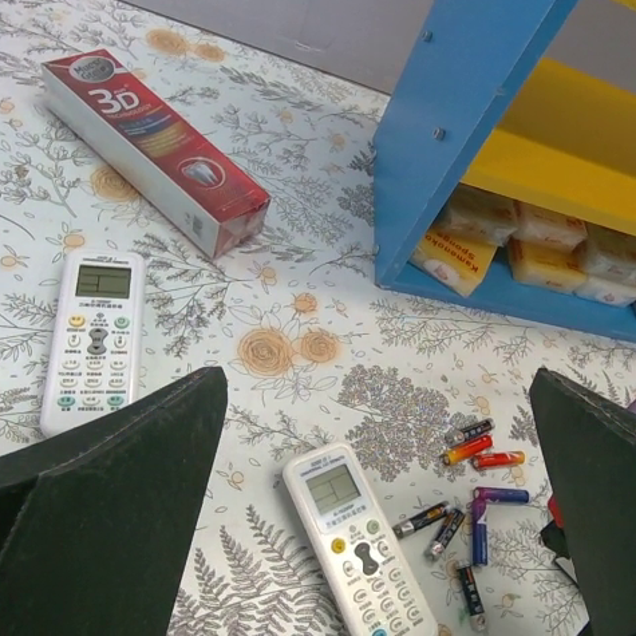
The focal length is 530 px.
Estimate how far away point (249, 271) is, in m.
0.41
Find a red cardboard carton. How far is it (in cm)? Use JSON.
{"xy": [190, 181], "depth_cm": 38.7}
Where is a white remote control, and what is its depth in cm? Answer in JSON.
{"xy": [382, 601], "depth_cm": 30.0}
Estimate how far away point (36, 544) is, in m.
0.07
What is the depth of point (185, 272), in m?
0.39
